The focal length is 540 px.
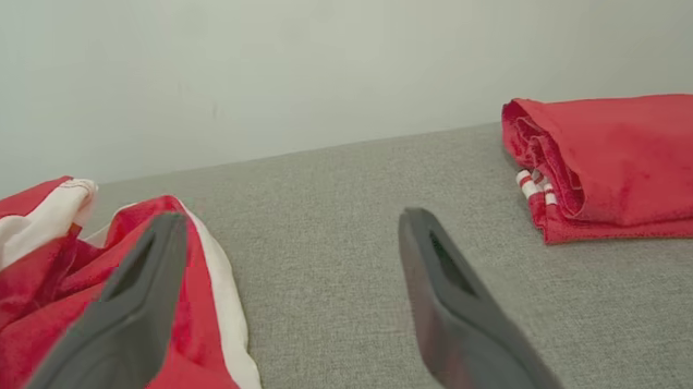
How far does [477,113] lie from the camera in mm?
640

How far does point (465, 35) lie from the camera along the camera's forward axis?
603mm

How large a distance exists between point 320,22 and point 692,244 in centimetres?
42.4

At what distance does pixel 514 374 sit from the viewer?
0.07m

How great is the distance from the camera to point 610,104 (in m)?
0.41

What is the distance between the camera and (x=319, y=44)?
60.1 centimetres

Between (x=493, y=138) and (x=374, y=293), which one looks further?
(x=493, y=138)

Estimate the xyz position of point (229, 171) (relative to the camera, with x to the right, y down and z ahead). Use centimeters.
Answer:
(-10.3, -2.1, 45.9)

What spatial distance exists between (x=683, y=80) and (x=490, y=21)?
0.24 metres

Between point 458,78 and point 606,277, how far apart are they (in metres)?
0.38

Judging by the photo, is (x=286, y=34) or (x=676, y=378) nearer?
(x=676, y=378)

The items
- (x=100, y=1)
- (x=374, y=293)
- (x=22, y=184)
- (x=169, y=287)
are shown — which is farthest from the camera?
(x=22, y=184)

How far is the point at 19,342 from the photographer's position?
0.25 meters

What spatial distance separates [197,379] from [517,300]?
6.30 inches

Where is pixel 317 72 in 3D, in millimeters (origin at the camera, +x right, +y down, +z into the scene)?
(-35, -141, 613)

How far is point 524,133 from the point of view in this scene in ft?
1.30

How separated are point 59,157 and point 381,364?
56.4cm

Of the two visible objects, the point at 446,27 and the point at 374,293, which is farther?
the point at 446,27

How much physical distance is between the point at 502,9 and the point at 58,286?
1.688ft

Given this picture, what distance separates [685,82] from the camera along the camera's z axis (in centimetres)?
63.2

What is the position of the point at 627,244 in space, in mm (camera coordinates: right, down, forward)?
(154, 27, 303)

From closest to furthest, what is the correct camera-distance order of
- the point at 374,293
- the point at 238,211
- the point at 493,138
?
the point at 374,293, the point at 238,211, the point at 493,138

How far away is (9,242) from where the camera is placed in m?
0.27
